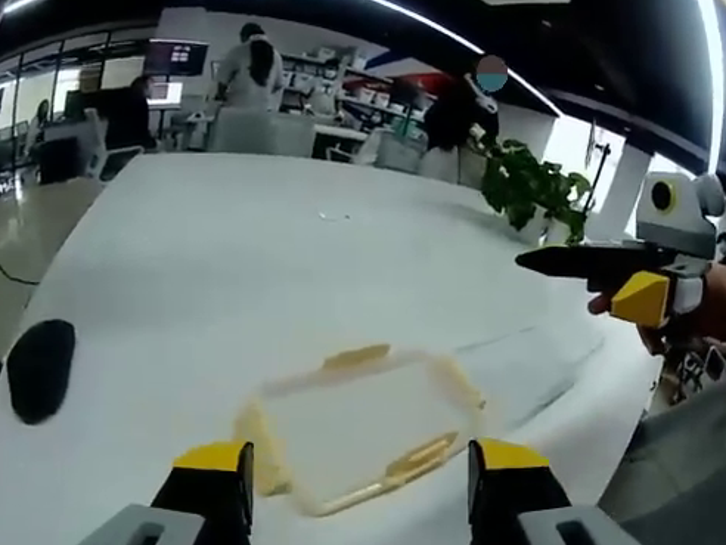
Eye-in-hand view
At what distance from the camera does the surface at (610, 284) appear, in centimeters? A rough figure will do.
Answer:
About 21 cm.
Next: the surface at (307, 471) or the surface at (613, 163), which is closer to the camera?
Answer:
The surface at (307, 471) is in front.
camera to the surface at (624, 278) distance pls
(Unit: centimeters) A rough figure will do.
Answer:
Depth: 20 cm.
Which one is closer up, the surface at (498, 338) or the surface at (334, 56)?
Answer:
Going with the surface at (498, 338).
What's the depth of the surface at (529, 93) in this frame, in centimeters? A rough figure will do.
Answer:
Looks like 475 cm.
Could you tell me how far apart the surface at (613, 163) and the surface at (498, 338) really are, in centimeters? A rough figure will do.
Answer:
Approximately 609 cm.
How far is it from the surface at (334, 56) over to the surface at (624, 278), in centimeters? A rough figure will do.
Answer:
It's about 597 cm.
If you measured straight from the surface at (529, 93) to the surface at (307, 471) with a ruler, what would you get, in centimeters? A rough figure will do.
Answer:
Straight line: 671 cm.
